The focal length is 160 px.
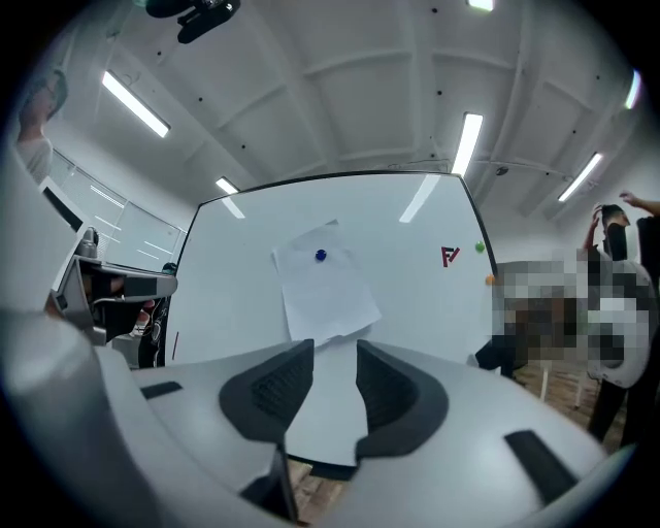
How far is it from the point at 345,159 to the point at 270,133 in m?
1.41

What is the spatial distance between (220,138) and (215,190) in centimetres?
142.8

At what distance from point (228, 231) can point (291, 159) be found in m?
2.81

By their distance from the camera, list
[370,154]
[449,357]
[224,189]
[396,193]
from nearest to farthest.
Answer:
[449,357]
[396,193]
[224,189]
[370,154]

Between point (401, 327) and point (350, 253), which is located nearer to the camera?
point (401, 327)

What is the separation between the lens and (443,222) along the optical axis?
1.319 ft

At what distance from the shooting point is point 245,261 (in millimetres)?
477

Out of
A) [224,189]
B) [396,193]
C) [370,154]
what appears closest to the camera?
[396,193]

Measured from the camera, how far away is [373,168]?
2.74 m

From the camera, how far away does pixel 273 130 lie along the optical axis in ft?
6.65

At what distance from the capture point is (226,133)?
191.0cm

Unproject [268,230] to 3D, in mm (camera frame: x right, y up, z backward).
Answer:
(-214, 109, -500)

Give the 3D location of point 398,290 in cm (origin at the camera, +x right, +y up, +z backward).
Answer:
(16.4, -6.8, -36.5)

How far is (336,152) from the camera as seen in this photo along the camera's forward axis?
248.0 centimetres

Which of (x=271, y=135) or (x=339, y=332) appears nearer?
(x=339, y=332)

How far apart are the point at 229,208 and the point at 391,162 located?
9.877 ft

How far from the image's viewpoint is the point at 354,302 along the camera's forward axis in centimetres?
36.8

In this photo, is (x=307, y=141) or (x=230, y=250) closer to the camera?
(x=230, y=250)

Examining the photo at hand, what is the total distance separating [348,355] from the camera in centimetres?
33.4

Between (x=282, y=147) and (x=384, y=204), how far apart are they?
9.440 ft

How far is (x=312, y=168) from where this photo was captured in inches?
111.40

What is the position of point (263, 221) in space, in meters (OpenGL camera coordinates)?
(-0.244, 0.148, -0.519)

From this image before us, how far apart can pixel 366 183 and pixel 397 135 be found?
2558 mm
